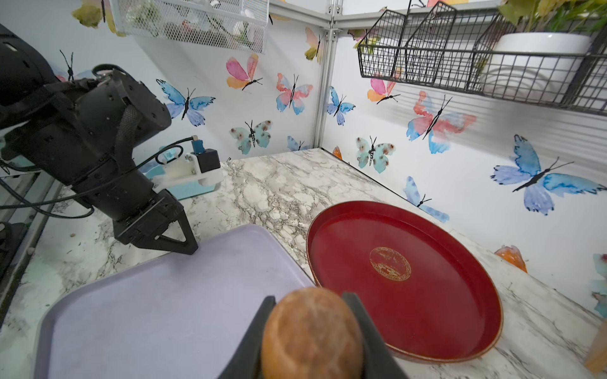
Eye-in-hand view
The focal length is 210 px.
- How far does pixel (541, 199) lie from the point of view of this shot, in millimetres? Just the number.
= 389
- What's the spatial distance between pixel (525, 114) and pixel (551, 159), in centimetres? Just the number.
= 8.7
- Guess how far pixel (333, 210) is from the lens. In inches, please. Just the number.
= 17.9
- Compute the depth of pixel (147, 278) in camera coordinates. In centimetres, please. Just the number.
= 29.6
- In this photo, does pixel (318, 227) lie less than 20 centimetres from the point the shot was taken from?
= No
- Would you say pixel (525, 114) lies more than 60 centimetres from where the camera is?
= No
